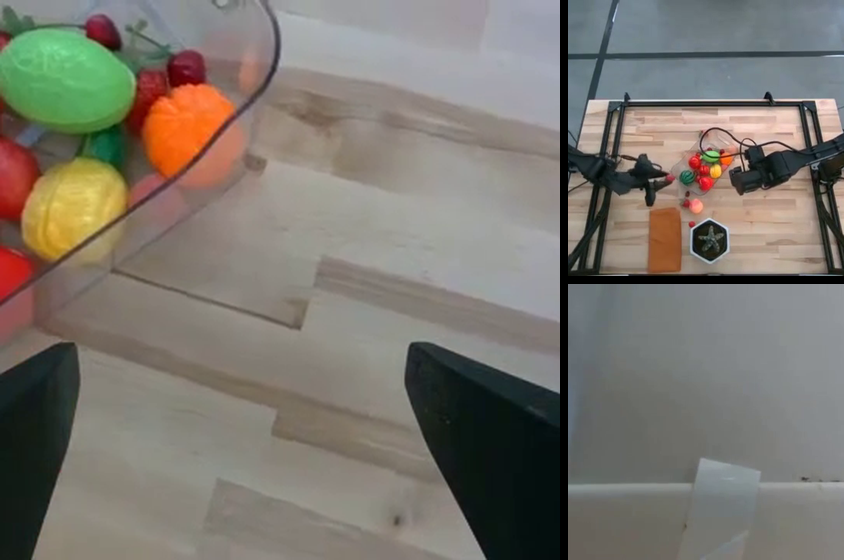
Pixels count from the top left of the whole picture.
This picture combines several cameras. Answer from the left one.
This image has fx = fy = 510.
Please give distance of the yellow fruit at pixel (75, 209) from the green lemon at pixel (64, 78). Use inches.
I get 2.4 inches.
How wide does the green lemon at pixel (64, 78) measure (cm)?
Roughly 6.5 centimetres.
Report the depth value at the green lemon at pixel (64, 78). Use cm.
I'd estimate 23.9 centimetres.
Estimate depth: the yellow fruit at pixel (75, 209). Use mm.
The depth is 247 millimetres.
